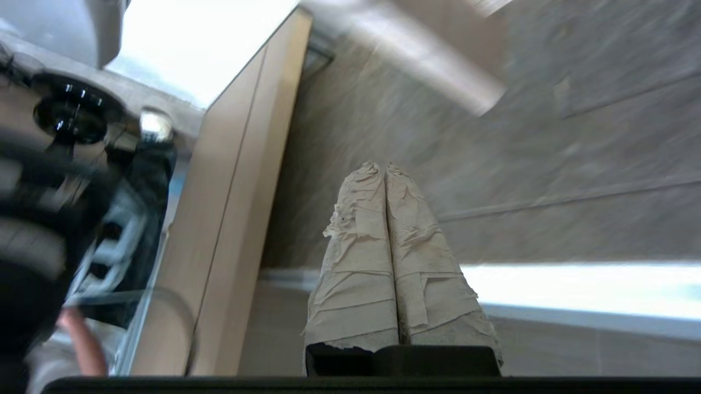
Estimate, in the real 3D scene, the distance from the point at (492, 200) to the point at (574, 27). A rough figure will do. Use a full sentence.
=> The point at (492, 200) and the point at (574, 27) sit about 0.20 m from each other.
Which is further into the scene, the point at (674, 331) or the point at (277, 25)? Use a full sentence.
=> Seen from the camera, of the point at (674, 331) and the point at (277, 25) the further one is the point at (277, 25).
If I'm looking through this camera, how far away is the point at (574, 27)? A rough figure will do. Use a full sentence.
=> The point at (574, 27) sits 0.37 m from the camera.
